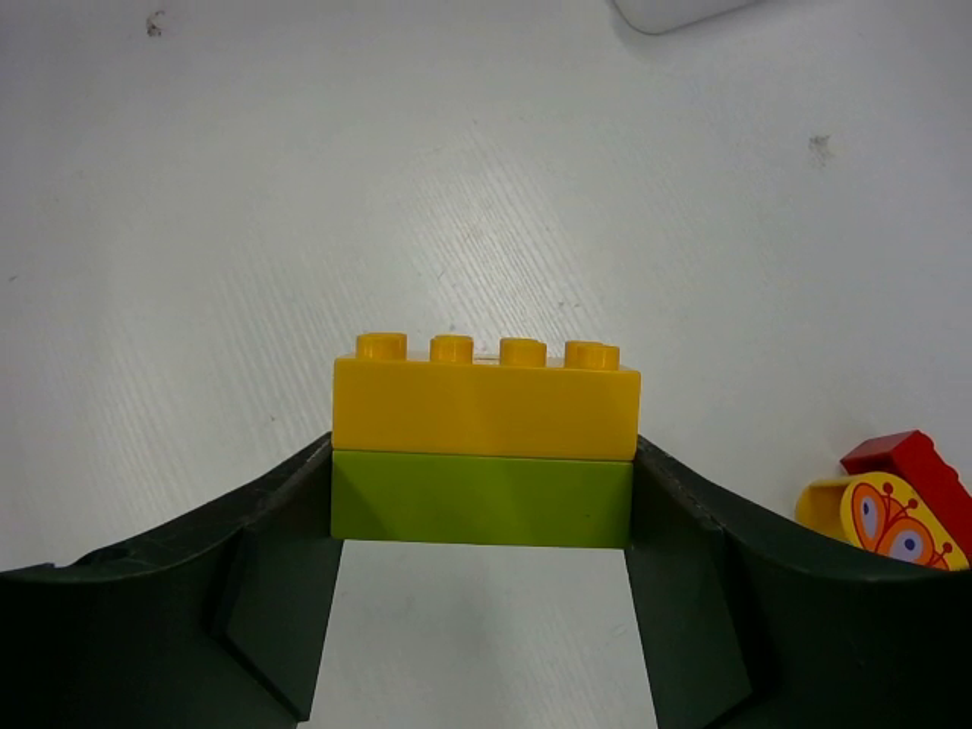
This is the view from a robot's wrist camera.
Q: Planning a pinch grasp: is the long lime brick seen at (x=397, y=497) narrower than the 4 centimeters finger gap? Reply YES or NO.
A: YES
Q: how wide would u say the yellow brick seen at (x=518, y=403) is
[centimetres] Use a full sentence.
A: The width of the yellow brick seen at (x=518, y=403) is 2.0 centimeters.
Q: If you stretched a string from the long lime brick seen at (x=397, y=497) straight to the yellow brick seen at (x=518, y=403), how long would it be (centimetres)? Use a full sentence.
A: The vector from the long lime brick seen at (x=397, y=497) to the yellow brick seen at (x=518, y=403) has a length of 3.1 centimeters.
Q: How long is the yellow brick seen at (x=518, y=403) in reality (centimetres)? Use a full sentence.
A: Based on the photo, the length of the yellow brick seen at (x=518, y=403) is estimated at 6.2 centimeters.
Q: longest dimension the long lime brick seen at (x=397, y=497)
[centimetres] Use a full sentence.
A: The overall length of the long lime brick seen at (x=397, y=497) works out to 6.1 centimeters.
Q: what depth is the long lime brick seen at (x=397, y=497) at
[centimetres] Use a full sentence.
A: The camera sees the long lime brick seen at (x=397, y=497) at a depth of 12.2 centimeters.
